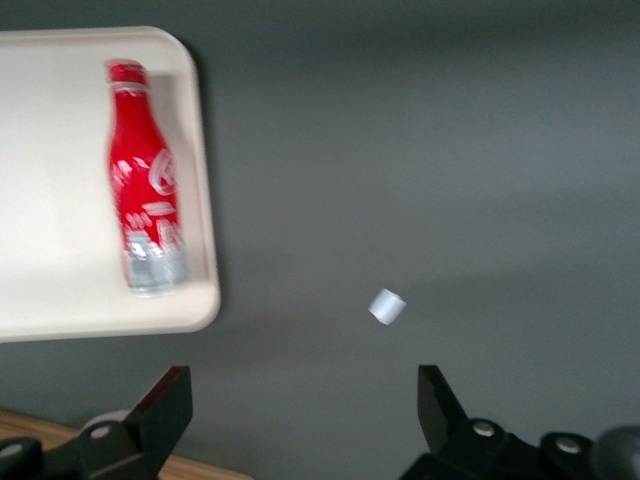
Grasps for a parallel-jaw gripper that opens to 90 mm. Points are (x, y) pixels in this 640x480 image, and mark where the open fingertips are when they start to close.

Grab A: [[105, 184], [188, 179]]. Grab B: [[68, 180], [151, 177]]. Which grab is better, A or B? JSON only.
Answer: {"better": "A", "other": "finger_hits_object"}

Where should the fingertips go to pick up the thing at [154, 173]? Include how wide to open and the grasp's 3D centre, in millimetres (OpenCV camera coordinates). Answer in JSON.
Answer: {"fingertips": [[104, 185], [188, 178]], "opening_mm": 76, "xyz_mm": [-161, -53, 348]}

